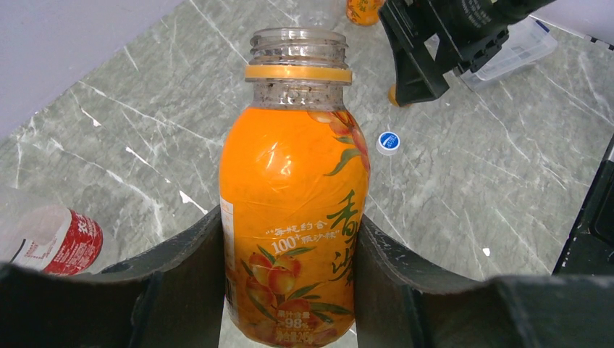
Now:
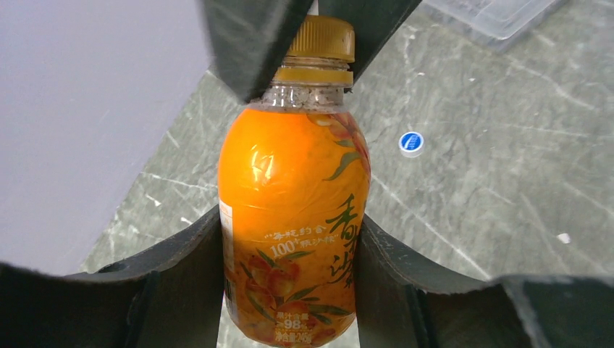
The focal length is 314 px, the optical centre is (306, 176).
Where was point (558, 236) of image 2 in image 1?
[483, 249]
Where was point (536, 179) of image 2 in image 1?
[478, 201]
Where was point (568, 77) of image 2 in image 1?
[515, 128]
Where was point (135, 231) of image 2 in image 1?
[59, 147]
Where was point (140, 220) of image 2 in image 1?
[68, 136]
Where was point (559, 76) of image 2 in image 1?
[510, 125]
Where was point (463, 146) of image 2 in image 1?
[429, 157]
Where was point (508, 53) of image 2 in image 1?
[479, 93]
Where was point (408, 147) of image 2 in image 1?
[385, 145]
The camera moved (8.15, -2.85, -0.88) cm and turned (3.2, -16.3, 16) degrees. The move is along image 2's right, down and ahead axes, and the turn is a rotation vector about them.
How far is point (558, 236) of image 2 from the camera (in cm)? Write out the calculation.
Match in image 1: (483, 249)
Lens distortion: small
Without the rotation = (483, 249) rotated by (-3.2, 16.3, -16) degrees = (652, 208)
Disparity in x = 652 − 558 = 94 px
Pixels from centre = 652 − 306 = 346 px
Depth = (focal length × move right − pixels from centre × move ahead) / disparity = (314 × 8.15 − 346 × (-0.88)) / 94 = (2559.1 − (-304.48)) / 94 = 2863.58 / 94 = 30.5 cm
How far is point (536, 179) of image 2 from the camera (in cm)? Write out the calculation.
Match in image 1: (478, 201)
Lens distortion: small
Without the rotation = (478, 201) rotated by (-3.2, 16.3, -16) degrees = (623, 152)
Disparity in x = 623 − 536 = 87 px
Pixels from centre = 623 − 306 = 317 px
Depth = (focal length × move right − pixels from centre × move ahead) / disparity = (314 × 8.15 − 317 × (-0.88)) / 87 = (2559.1 − (-278.96)) / 87 = 2838.06 / 87 = 32.6 cm
